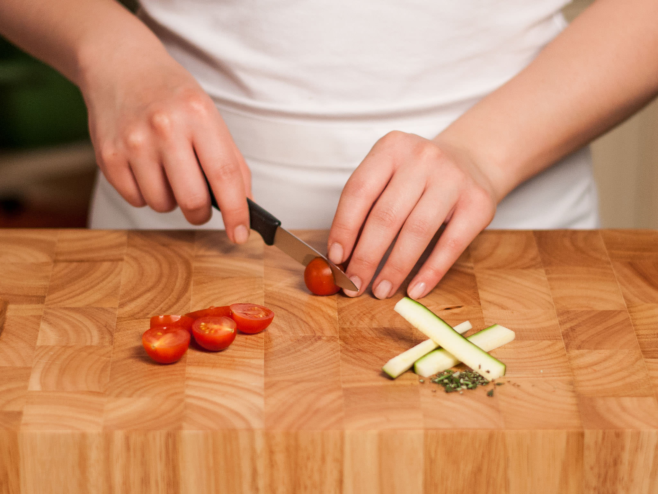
How far is the cherry tomato at column 166, row 344 to the knife at column 285, row 240? 144 millimeters.
How far is the surface at column 98, row 55 to the surface at column 349, row 76? 207 millimeters.
How far is the surface at column 616, row 311 to the surface at column 429, row 274? 137 millimeters.
How far off is the knife from whoever took this picture? 828 millimeters.
How far back from the lens is the cherry tomato at column 166, row 344? 725 millimeters.
Report the depth value at the surface at column 429, row 274. 810 millimeters.
